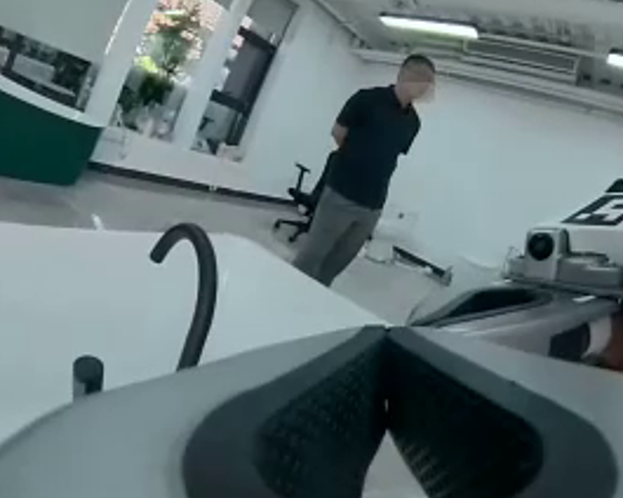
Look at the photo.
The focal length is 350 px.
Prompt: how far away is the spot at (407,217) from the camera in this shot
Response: 421.9 cm

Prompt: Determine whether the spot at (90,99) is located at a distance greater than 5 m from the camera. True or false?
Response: false

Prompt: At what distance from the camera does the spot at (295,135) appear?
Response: 454.2 cm

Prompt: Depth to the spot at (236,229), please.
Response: 338.0 cm

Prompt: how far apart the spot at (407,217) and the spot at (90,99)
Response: 361.8 cm

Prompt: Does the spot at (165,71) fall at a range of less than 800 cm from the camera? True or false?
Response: true

